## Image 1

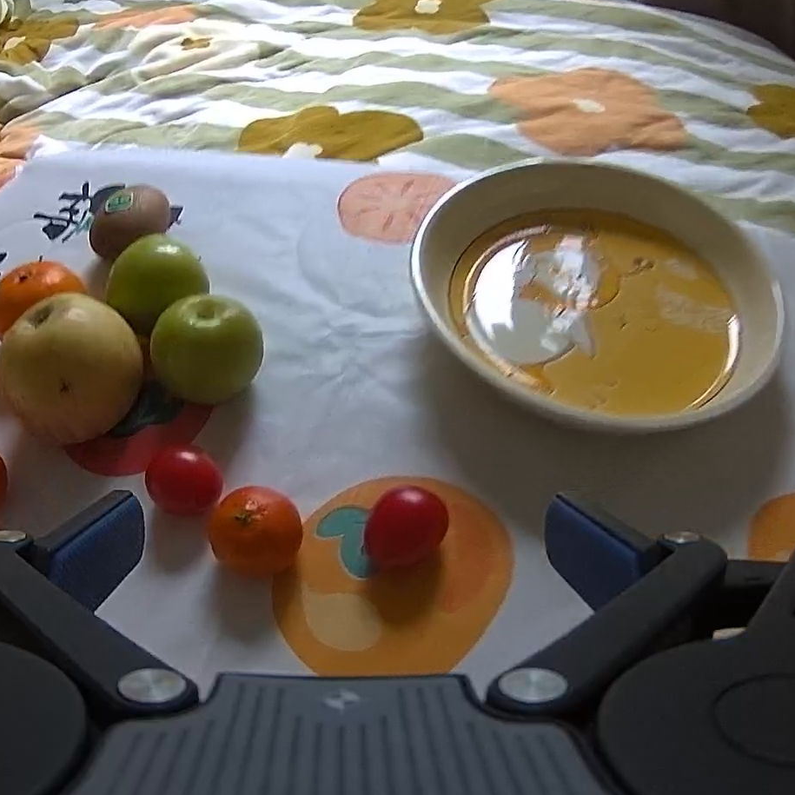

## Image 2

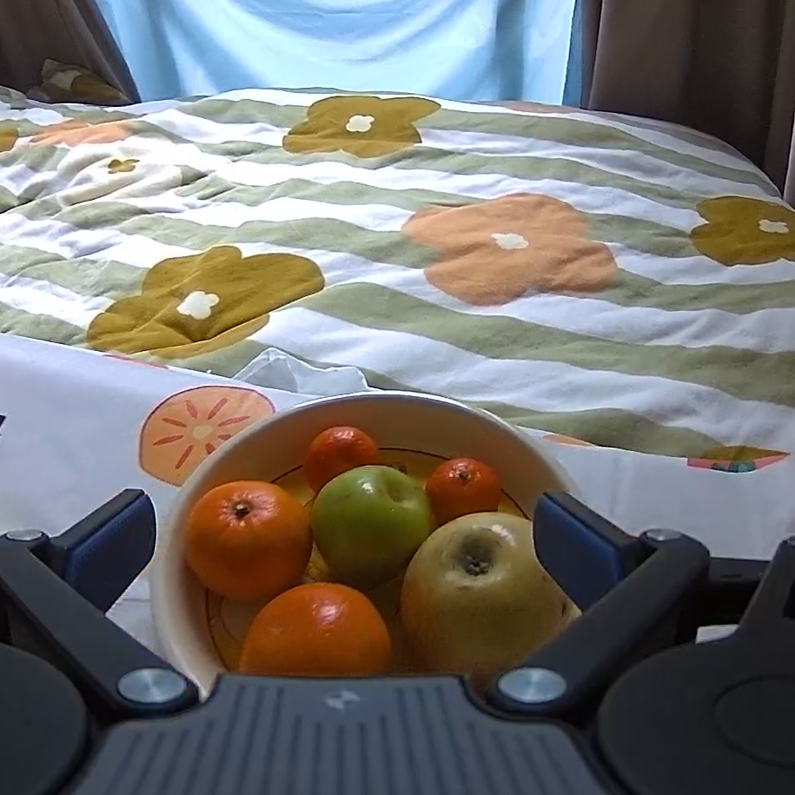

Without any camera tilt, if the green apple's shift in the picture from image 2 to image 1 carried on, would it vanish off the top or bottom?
Top.

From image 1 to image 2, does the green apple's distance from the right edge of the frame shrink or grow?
Shrink.

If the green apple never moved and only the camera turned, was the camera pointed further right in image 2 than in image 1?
No.

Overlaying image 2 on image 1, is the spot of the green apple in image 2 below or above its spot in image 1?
Below.

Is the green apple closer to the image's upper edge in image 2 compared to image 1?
No.

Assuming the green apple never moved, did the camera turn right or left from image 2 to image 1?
Right.

